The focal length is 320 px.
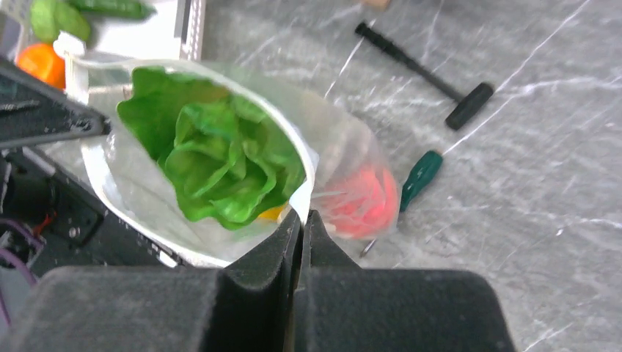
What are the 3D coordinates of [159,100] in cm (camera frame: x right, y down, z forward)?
(-9.9, -4.6, 19.9)

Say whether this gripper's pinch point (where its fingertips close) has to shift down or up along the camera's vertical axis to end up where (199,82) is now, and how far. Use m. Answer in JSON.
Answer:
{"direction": "up", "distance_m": 0.072}

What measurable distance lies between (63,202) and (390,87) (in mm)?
494

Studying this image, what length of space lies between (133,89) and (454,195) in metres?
0.36

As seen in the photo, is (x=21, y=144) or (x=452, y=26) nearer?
(x=21, y=144)

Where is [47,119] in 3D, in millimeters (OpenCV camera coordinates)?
(-171, -35, 199)

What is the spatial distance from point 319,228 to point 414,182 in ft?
0.98

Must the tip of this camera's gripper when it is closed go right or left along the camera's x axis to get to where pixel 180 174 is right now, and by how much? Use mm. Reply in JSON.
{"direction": "left", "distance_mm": 78}

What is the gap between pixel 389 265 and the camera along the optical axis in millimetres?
388

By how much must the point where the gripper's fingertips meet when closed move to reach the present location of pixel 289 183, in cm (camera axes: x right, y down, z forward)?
(-1.1, -1.3, 4.1)

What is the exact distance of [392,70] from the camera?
17.54 inches

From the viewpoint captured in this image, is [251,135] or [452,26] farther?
[452,26]

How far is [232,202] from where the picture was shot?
19.7cm

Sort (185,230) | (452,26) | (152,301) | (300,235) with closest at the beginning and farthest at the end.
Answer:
(152,301) → (300,235) → (185,230) → (452,26)

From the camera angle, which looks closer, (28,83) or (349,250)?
(28,83)

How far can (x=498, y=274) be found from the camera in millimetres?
370

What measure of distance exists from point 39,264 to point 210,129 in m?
0.45

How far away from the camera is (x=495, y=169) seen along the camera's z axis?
398 millimetres

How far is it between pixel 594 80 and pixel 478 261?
0.28m

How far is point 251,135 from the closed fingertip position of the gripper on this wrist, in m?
0.06

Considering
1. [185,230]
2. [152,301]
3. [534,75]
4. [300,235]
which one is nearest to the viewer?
[152,301]

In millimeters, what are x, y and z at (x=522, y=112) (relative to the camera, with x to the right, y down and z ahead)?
(267, -80, 410)

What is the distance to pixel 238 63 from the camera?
1.573 ft

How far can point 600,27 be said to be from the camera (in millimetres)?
422

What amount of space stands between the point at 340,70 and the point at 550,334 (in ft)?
1.35

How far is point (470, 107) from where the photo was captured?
400 millimetres

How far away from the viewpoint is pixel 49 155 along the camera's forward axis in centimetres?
48.5
